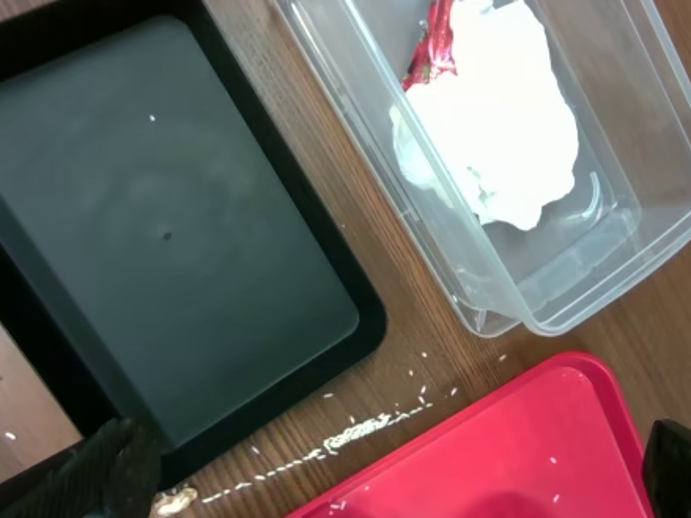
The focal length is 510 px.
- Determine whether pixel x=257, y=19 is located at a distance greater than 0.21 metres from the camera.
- Yes
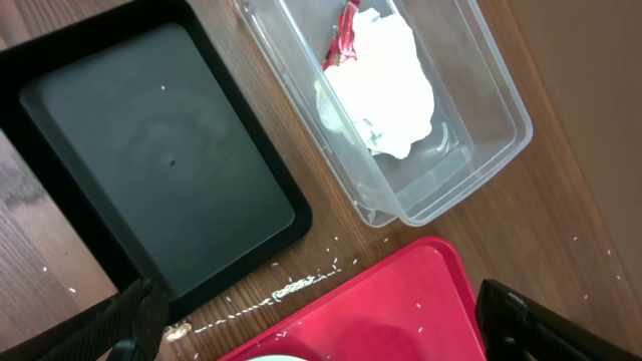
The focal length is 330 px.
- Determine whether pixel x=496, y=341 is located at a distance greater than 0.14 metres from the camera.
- No
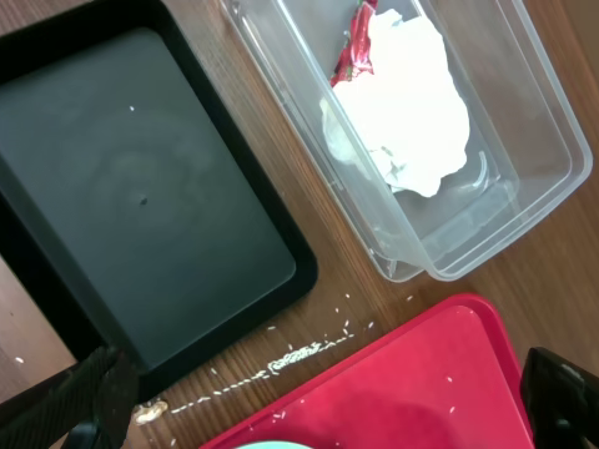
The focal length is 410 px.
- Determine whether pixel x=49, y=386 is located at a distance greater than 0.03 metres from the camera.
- Yes
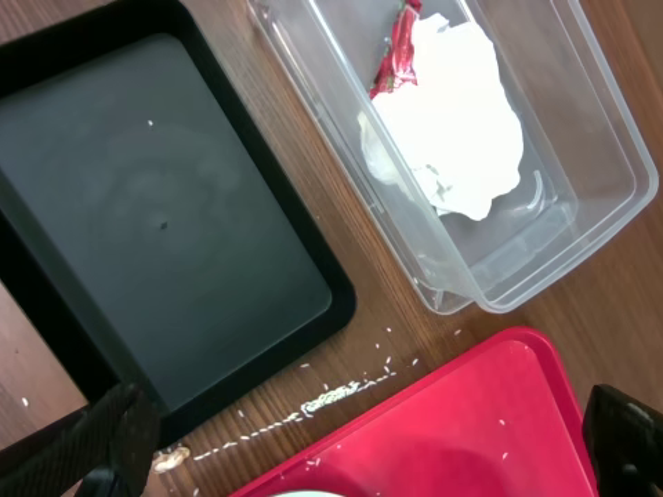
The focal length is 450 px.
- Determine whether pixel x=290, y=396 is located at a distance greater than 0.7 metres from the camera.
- No
